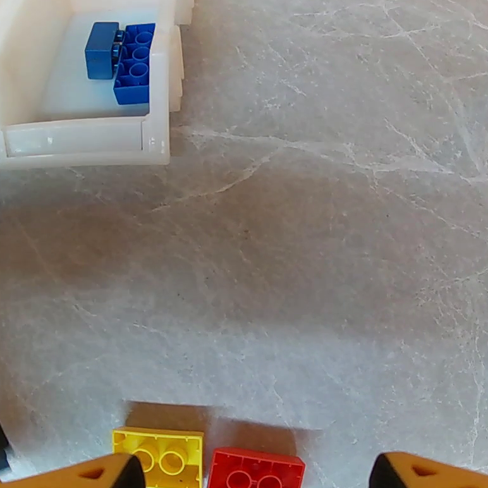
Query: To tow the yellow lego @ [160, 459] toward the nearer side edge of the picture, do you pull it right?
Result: no
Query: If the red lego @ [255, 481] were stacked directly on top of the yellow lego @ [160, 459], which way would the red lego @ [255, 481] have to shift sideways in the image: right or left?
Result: left
